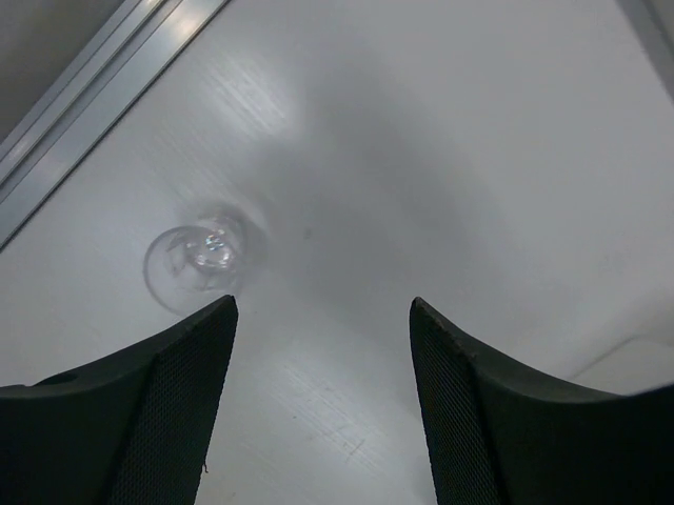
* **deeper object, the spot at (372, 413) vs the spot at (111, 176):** the spot at (372, 413)
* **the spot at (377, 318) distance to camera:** 364 millimeters
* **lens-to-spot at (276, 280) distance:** 347 millimeters
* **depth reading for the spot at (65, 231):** 322 millimeters
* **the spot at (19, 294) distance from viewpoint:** 336 millimeters
